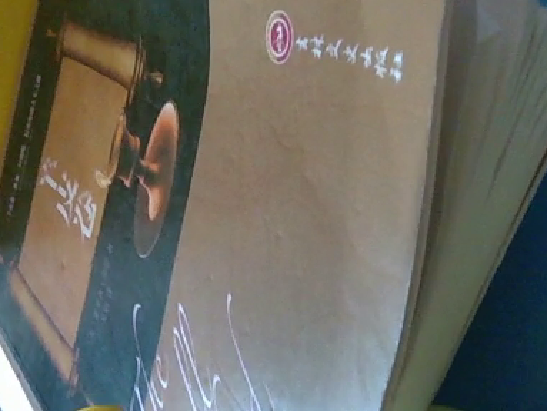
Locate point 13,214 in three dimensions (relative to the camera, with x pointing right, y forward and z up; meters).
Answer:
(-0.102, 0.217, -0.004)

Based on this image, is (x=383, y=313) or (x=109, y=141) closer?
(x=383, y=313)

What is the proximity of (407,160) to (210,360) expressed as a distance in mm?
58

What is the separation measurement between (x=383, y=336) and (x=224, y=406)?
0.04m

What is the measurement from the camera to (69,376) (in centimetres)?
16.2

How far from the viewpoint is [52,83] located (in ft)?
0.65

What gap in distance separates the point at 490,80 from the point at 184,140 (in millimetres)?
70

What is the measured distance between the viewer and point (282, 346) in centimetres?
9.3

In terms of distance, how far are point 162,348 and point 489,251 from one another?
0.07 m

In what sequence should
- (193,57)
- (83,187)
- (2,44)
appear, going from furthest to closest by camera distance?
(2,44)
(83,187)
(193,57)

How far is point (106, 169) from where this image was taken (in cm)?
15.6

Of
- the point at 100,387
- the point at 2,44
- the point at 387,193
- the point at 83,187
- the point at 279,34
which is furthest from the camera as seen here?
the point at 2,44

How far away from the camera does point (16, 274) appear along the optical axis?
0.677 feet

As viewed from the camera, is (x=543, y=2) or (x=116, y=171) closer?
(x=543, y=2)

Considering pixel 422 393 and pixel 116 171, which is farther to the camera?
pixel 116 171

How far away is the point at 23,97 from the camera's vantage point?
22.3 cm

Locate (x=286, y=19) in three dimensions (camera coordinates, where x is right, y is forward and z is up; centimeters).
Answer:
(0.2, 9.8, 3.2)

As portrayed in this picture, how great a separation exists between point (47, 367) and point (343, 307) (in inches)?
5.06

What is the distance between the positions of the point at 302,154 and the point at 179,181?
0.04 m

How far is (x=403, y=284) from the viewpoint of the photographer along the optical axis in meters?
0.08

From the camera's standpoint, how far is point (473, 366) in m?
0.10

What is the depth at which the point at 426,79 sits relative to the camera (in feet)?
0.24

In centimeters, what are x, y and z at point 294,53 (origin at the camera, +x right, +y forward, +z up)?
(0.4, 9.5, 2.5)
